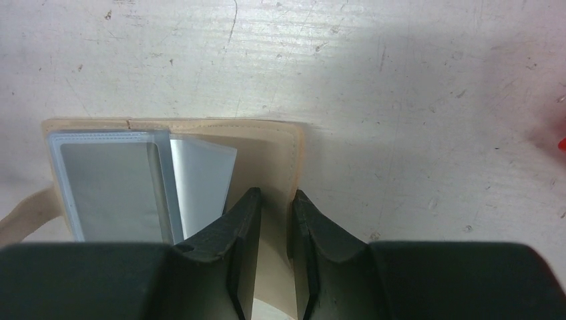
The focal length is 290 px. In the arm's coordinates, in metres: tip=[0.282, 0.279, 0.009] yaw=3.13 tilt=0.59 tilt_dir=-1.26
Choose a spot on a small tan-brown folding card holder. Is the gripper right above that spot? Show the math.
Small tan-brown folding card holder: at (267, 141)
Spot straight below the gripper: (275, 193)
Error right in the image ~ -0.004 m
Error up in the image ~ 0.027 m
Image right, in the arm's axes = (cos(yaw), sin(yaw)) = (cos(3.13), sin(3.13)) = (-1.000, 0.012)
Image up, in the arm's axes = (-sin(yaw), cos(yaw)) = (-0.012, -1.000)
Move = error right * image right + error up * image up = -0.004 * (-1.000, 0.012) + 0.027 * (-0.012, -1.000) = (0.004, -0.027) m
Target = tip + move = (0.282, 0.279) + (0.004, -0.027) = (0.286, 0.252) m
Length of the move = sqrt(0.004**2 + (-0.027)**2) = 0.027 m
Lined up (within 0.02 m)? 0.027 >= 0.02, so no
